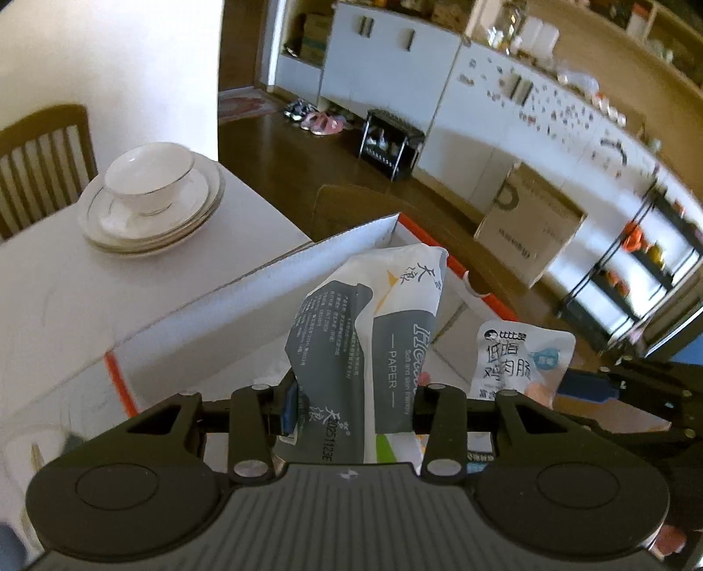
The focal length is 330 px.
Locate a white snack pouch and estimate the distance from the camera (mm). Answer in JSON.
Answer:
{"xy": [519, 356], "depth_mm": 184}

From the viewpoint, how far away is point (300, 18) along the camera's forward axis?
1.912 meters

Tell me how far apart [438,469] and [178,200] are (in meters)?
0.429

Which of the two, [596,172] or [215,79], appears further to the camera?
[596,172]

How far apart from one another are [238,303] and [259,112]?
2507mm

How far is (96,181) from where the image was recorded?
1.151 ft

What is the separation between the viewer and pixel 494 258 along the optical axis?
163.9 cm

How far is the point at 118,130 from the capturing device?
79.1cm

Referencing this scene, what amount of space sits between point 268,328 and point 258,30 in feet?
9.749

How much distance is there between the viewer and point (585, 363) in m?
1.400

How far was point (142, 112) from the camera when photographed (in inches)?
31.84

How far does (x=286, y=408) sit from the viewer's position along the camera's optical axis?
10.0 centimetres

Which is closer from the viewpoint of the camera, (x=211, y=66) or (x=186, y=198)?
(x=186, y=198)

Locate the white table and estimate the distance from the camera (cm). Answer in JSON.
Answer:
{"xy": [88, 286], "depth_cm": 32.3}

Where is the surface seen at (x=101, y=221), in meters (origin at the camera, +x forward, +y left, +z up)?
(0.331, 0.321, 0.097)

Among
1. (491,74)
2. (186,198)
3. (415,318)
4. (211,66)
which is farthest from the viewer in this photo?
(491,74)

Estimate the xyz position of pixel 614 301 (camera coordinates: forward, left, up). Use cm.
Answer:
(124.8, -132.3, -2.5)

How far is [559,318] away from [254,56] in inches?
120.42

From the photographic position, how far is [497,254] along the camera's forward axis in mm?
1618

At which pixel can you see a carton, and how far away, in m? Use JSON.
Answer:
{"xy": [527, 220], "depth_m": 1.404}
